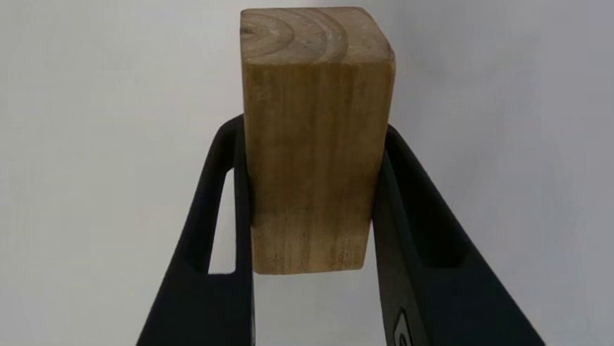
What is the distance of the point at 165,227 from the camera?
24.3 cm

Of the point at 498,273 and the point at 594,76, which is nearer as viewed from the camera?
the point at 594,76

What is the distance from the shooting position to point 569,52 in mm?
205

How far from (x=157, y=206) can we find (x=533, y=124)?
0.624ft

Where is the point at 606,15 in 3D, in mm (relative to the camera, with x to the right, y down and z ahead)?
(128, -68, 199)

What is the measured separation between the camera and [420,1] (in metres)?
0.198

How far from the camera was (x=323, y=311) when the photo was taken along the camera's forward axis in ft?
0.852

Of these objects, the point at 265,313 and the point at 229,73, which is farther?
the point at 265,313

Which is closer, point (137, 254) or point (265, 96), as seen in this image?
point (265, 96)

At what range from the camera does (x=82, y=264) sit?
254 millimetres

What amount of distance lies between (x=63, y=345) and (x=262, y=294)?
0.440 ft

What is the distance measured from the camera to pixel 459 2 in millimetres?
198

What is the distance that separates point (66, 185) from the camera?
9.28 inches

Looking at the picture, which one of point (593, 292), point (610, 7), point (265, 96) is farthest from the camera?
point (593, 292)

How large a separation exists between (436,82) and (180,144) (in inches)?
4.99

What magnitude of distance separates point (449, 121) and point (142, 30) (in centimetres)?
15.0

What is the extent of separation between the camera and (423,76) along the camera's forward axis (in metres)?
0.210

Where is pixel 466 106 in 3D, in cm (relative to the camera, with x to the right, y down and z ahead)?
(7.4, -3.1, 21.4)

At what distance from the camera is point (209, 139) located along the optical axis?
0.224 m

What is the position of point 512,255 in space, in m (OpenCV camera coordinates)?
(0.105, 0.042, 0.243)

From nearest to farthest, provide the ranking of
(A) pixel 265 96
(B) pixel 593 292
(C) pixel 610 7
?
(A) pixel 265 96 < (C) pixel 610 7 < (B) pixel 593 292

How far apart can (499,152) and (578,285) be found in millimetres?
88

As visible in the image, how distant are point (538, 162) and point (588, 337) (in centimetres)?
10.9
